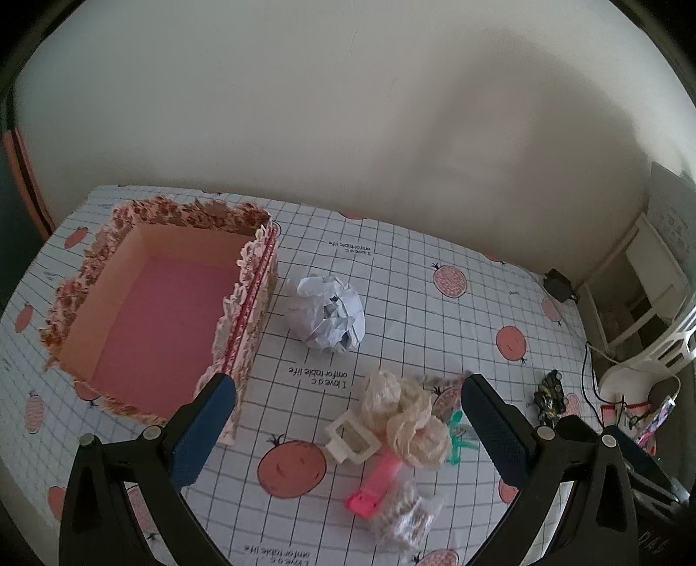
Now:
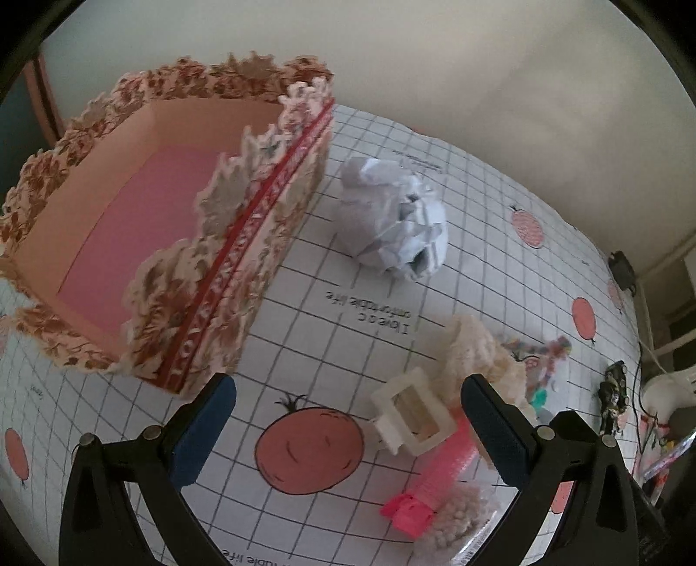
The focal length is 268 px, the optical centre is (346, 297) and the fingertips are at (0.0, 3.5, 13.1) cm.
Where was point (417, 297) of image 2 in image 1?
[351, 361]
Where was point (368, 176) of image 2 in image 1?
[302, 291]
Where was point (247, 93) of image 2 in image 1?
[213, 225]
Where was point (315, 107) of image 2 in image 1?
[260, 250]
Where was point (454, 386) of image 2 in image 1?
[372, 417]
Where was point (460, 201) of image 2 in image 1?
[385, 276]
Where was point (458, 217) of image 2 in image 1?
[382, 291]
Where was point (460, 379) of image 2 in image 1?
[374, 413]
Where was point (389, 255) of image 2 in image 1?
[322, 341]
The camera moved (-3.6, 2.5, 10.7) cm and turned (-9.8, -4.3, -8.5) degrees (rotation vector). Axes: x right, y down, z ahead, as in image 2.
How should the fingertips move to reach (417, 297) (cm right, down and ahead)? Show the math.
Same point in image 1: (351, 361)
Lens distortion: small
Without the rotation = (351, 361) rotated by (9.8, 4.3, 8.5) degrees = (365, 316)
Shift in x = 365 − 417 = -52 px
Pixels from centre = 365 − 346 = 19 px
Depth = (focal length × move right − pixels from centre × move ahead) ÷ shift = (268 × (-3.6) − 19 × 10.7) ÷ (-52) = (-964.8 − 203.3) ÷ (-52) = -1168.1 ÷ (-52) = 22.5 cm
Right of the camera = (x − centre x) × depth ÷ focal length = (417 − 346) × 22.5 ÷ 268 = 6.0 cm
Down from the camera = (y − centre y) × depth ÷ focal length = (297 − 297) × 22.5 ÷ 268 = 0.0 cm
Offset = (right, down, depth) − fingertips = (6.0, 0.0, 22.5) − (0.0, 3.5, 13.1) = (6.0, -3.5, 9.4) cm
Between the fingers? no
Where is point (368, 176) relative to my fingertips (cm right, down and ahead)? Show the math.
Same point in image 1: (302, 291)
Lens distortion: too large to triangulate
Depth by eye ≈ 17.1 cm
Right of the camera ≈ 1.5 cm
Down from the camera ≈ -8.4 cm
Offset = (right, down, depth) − fingertips = (1.5, -8.4, 17.1) − (0.0, 3.5, 13.1) = (1.5, -11.9, 4.0) cm
Between the fingers? no
